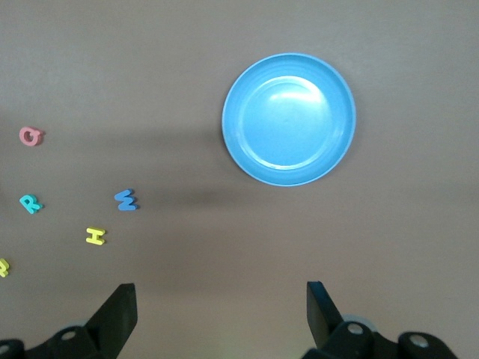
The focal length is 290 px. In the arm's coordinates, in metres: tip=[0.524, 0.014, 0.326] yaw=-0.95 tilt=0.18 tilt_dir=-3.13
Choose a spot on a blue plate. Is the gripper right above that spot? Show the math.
Blue plate: pixel (289, 120)
Where the gripper would land: (252, 166)
Error right in the picture: about 0.055 m
Error up in the picture: about 0.072 m
Picture right, in the arm's axes = (cos(yaw), sin(yaw)) = (cos(-0.95), sin(-0.95)) = (0.582, -0.813)
Picture up, in the arm's axes = (-sin(yaw), cos(yaw)) = (0.813, 0.582)
Move = error right * picture right + error up * picture up = 0.055 * (0.582, -0.813) + 0.072 * (0.813, 0.582) = (0.091, -0.003) m
Goal = tip + move = (0.524, 0.014) + (0.091, -0.003) = (0.615, 0.011) m
Distance to move = sqrt(0.091^2 + (-0.003)^2) = 0.091 m
Lined up (within 0.02 m)? 0.091 >= 0.02, so no
